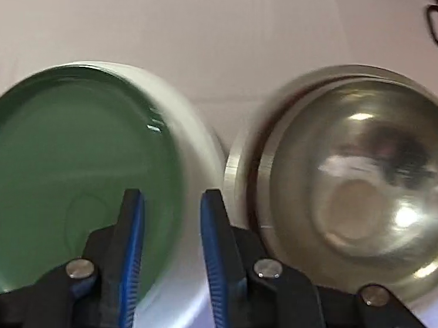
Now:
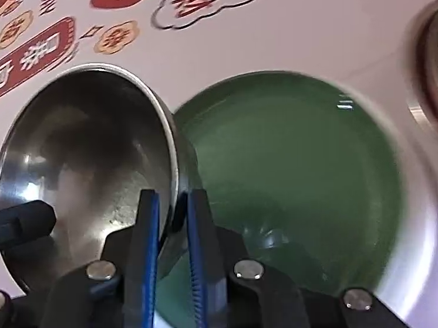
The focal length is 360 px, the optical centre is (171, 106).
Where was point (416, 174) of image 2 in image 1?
hidden
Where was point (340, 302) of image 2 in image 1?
on the gripper
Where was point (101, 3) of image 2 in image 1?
out of view
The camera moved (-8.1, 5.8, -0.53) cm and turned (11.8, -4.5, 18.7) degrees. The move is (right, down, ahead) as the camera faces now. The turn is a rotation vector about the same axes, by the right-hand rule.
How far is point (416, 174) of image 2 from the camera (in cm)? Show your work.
Match in image 1: hidden, so can't triangulate
Depth by eye ≈ 18.4 cm
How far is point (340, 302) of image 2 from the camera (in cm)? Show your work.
Match in image 1: it moves with the camera, so can't triangulate
Depth by eye ≈ 6.7 cm
